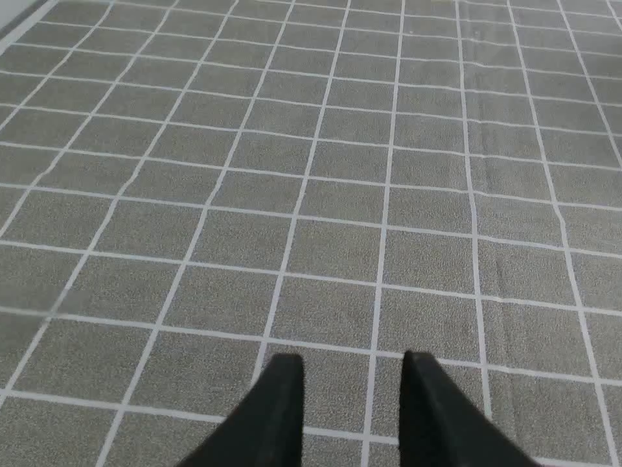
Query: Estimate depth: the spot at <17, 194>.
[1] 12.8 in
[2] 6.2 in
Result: [1] 12.8 in
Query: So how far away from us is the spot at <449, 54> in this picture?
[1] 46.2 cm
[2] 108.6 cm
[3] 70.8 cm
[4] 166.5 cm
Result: [1] 46.2 cm
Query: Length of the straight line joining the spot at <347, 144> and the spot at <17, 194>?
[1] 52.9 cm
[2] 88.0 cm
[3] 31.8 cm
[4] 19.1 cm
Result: [4] 19.1 cm
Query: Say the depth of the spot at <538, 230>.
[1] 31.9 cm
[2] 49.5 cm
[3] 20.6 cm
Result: [1] 31.9 cm
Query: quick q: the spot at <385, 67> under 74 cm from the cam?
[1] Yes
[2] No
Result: [1] Yes
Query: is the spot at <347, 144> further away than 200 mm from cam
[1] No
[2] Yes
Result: [2] Yes
